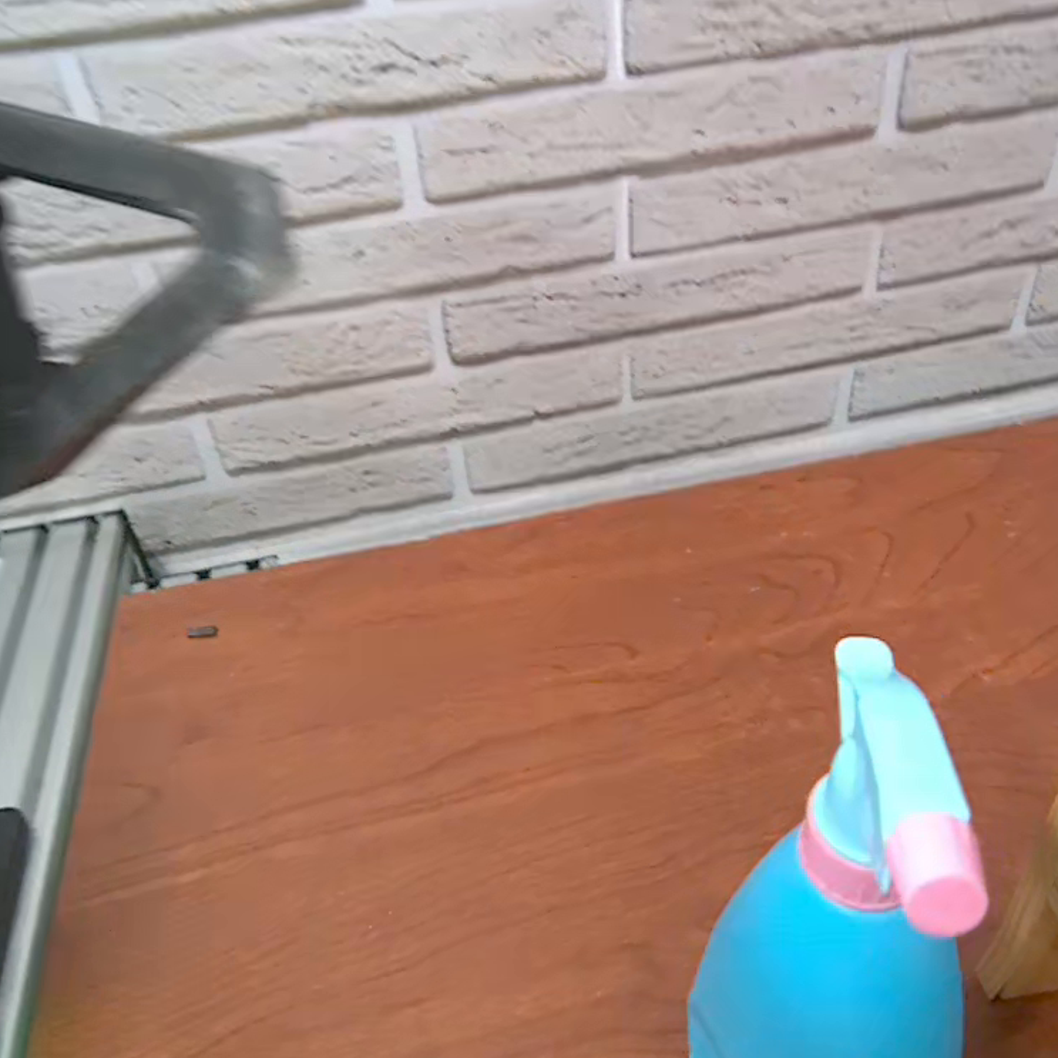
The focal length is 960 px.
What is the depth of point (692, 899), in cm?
39.0
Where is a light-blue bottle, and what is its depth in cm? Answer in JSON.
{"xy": [826, 1000], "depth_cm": 24.9}
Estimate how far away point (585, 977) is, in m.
0.368
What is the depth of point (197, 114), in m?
0.471
